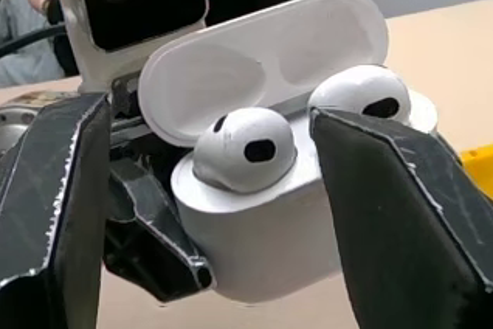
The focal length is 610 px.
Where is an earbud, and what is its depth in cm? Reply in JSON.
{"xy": [247, 151], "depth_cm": 14.2}
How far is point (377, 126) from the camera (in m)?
0.082
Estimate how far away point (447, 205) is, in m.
0.066
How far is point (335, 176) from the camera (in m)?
0.092
